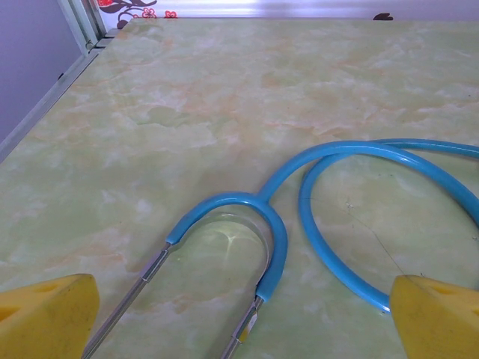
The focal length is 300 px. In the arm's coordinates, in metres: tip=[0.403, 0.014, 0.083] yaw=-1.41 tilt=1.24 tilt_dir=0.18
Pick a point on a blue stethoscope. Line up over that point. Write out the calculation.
Blue stethoscope: at (299, 202)
Going straight down, the gripper lands at: (247, 329)
Gap right in the picture ≈ 0.034 m
Gap up in the picture ≈ 0.077 m
Picture right, in the arm's axes = (cos(yaw), sin(yaw)) = (cos(-1.41), sin(-1.41)) = (0.160, -0.987)
Picture up, in the arm's axes = (-sin(yaw), cos(yaw)) = (0.987, 0.160)
Move = gap right × picture right + gap up × picture up = 0.034 × (0.160, -0.987) + 0.077 × (0.987, 0.160) = (0.081, -0.021) m
Goal = tip + move = (0.403, 0.014) + (0.081, -0.021) = (0.484, -0.007) m
Distance to move = √(0.081² + (-0.021)²) = 0.084 m
Lined up to begin with (within 0.02 m)? 0.084 ≥ 0.02, so no
